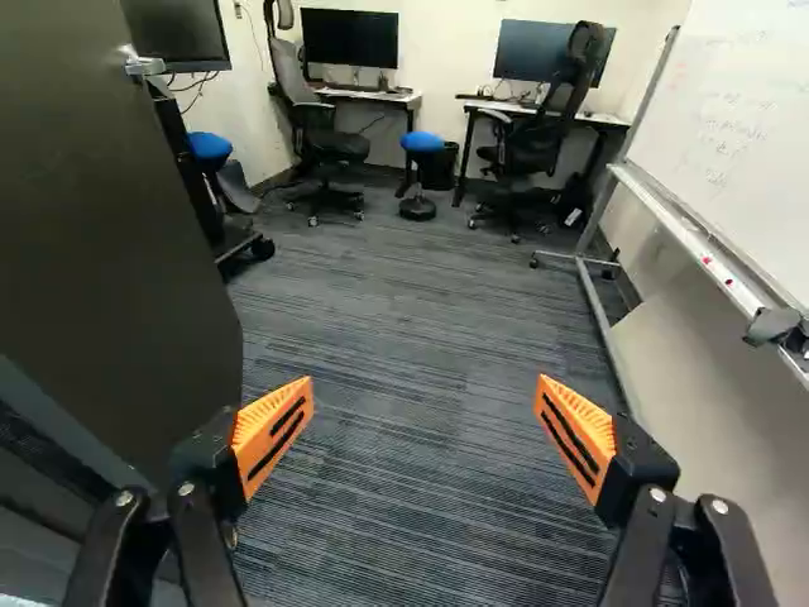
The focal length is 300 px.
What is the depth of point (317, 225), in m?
2.276
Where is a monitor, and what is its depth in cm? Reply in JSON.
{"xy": [358, 38], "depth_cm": 234.9}
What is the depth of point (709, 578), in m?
0.087
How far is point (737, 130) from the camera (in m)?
0.828
